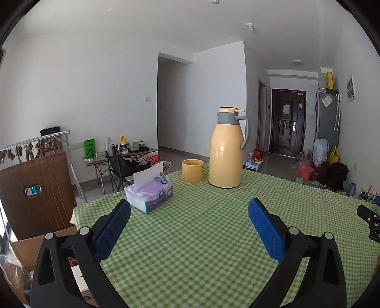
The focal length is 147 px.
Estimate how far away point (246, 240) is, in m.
0.287
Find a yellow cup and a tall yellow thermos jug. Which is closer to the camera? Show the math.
Yellow cup: pixel (192, 170), depth ≈ 59.5 cm
Tall yellow thermos jug: pixel (228, 149), depth ≈ 51.1 cm
Compare the depths: 51.1 < 59.5
Closer: tall yellow thermos jug
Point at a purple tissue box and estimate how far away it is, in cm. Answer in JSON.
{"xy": [149, 193], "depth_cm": 39.9}
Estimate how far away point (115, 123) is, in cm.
218.9
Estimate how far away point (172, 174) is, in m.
0.689
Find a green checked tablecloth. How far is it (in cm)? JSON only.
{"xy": [202, 249], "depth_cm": 27.3}
